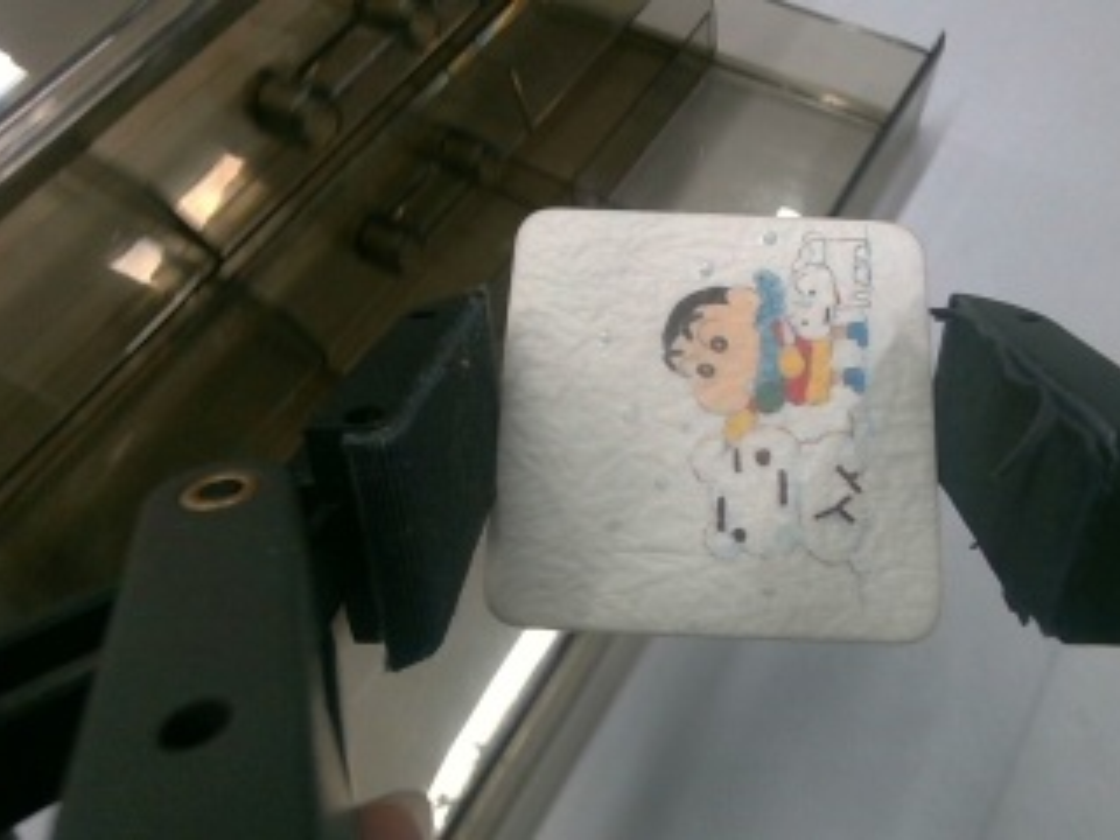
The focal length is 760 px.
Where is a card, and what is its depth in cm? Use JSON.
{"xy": [719, 498], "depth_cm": 9.4}
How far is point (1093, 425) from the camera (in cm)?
7.2
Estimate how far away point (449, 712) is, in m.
0.160
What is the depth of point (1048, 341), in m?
0.087
